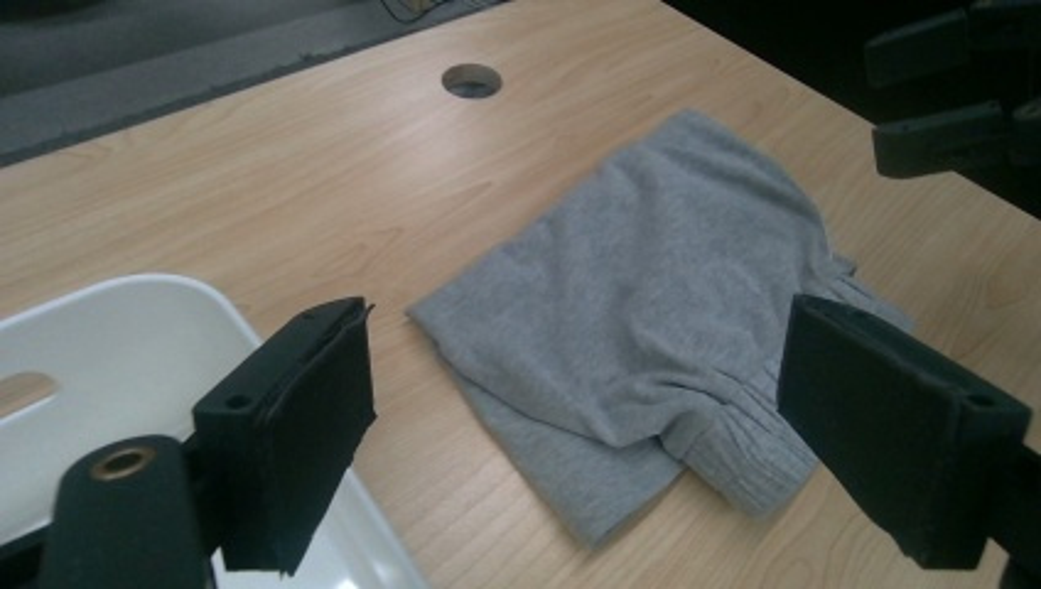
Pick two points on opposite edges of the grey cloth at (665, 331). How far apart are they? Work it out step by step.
True span ~ 18.0 cm
Edges: (564, 198), (789, 495)
Span in pixels = sqrt((789 - 564)**2 + (495 - 198)**2) = 373 px
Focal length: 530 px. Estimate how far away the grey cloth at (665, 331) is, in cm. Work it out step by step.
Distance = focal length * true span / span in pixels = 530 * 18.0 / 373 = 25.6 cm
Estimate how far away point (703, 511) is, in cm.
25.2
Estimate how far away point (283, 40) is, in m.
1.452
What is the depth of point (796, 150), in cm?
42.0
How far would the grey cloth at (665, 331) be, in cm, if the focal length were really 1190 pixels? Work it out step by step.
Distance = focal length * true span / span in pixels = 1190 * 18.0 / 373 = 57.4 cm
